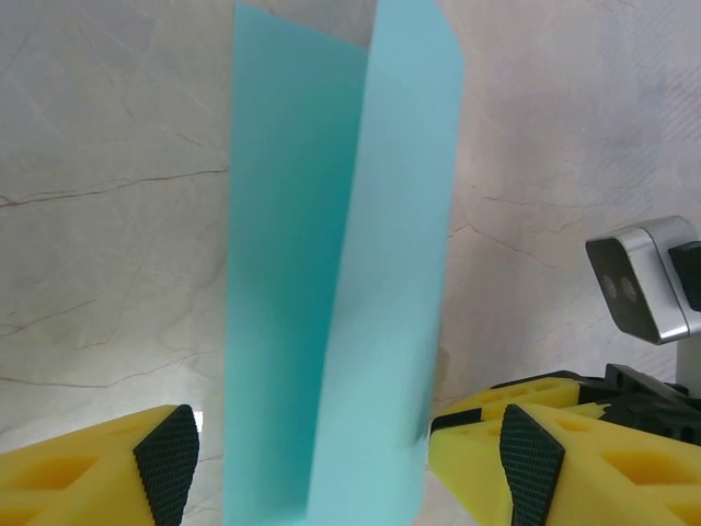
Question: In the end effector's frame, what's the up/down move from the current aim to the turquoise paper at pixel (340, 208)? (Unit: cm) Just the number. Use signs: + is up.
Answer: 2.3

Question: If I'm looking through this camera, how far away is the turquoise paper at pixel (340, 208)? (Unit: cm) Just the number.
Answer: 15.4

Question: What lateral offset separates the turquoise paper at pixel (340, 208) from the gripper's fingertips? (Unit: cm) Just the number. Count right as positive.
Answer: -0.2

